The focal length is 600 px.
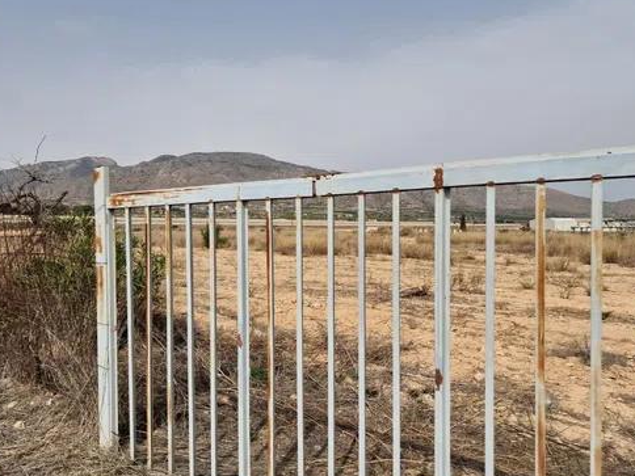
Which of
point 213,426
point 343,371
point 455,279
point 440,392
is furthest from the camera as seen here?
point 455,279

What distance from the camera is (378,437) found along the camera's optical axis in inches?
156

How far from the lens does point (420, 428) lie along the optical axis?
409cm

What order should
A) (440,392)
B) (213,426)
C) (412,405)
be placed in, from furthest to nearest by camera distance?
(412,405) → (213,426) → (440,392)

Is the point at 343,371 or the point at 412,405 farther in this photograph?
the point at 343,371

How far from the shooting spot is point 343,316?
9271 millimetres

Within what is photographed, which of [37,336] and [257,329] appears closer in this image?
[37,336]

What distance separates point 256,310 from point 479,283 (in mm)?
6302

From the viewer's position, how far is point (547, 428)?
4.22 meters

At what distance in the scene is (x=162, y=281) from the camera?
8.28 m

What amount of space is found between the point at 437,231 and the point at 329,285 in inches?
22.4

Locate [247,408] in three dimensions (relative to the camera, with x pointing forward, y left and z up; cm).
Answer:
(300, 35, -85)

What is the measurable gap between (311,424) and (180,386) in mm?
1256

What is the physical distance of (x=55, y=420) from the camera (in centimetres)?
405

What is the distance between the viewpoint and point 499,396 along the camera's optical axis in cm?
499

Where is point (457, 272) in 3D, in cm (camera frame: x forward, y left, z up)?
(1588, -368, -90)

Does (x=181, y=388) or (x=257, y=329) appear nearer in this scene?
(x=181, y=388)

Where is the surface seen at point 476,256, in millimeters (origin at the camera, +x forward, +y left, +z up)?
(22961, -6064, -701)

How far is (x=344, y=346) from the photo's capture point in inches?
253

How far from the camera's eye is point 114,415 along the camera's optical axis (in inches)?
142

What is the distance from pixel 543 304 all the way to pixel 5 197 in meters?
5.23

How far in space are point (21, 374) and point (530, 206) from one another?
4411mm

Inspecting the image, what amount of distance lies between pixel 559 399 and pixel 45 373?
4220 mm
